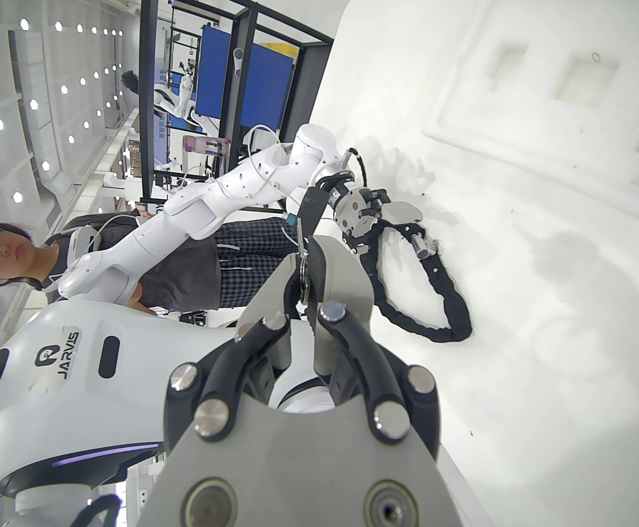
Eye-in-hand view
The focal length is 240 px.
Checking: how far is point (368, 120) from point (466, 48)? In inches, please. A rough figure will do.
9 in

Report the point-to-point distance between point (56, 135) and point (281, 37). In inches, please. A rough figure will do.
231 in

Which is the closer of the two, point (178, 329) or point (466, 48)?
point (466, 48)

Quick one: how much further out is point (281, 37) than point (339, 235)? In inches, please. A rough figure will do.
24 in

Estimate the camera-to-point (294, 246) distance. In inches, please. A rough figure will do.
41 in

